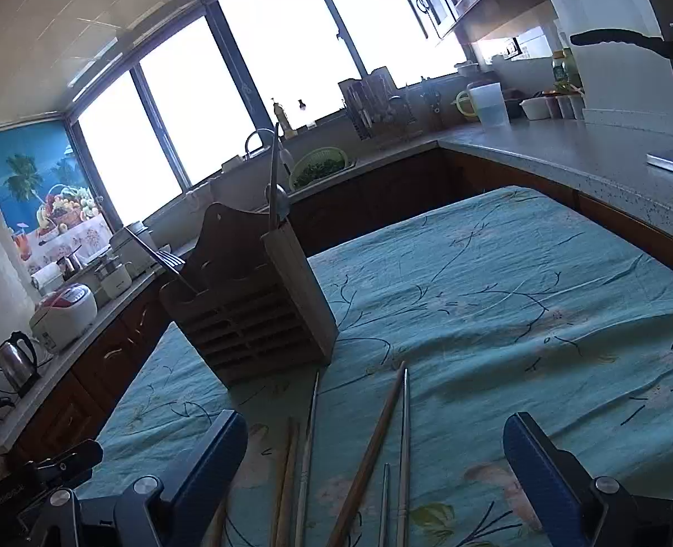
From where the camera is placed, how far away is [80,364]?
96.9 centimetres

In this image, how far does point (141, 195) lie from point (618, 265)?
8.562ft

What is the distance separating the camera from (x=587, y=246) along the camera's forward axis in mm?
305

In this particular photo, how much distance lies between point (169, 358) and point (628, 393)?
63.2 cm

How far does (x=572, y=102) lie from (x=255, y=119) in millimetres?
1728

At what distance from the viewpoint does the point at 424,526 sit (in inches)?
5.77

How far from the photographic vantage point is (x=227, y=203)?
1.97 metres

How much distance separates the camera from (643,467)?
4.02 inches

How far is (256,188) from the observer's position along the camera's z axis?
192.0cm

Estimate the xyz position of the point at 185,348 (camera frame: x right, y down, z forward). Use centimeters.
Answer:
(-26.8, 12.3, 55.6)

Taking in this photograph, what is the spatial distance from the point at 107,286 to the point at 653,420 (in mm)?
1967

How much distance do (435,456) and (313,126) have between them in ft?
6.06

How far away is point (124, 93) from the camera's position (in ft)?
6.11

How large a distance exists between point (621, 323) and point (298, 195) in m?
1.29

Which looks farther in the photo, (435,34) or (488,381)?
(435,34)

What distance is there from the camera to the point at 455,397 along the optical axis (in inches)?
8.76

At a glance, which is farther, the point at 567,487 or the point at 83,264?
the point at 83,264

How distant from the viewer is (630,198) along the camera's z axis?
26.8 centimetres

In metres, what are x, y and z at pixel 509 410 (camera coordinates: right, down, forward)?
(0.112, 0.087, 0.190)

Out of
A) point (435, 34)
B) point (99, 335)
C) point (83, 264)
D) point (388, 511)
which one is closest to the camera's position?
point (388, 511)

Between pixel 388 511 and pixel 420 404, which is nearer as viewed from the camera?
pixel 388 511

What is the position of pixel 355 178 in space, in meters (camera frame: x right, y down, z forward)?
(0.069, -0.383, 1.346)

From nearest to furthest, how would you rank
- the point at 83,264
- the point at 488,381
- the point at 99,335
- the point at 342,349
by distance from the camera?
1. the point at 488,381
2. the point at 342,349
3. the point at 99,335
4. the point at 83,264
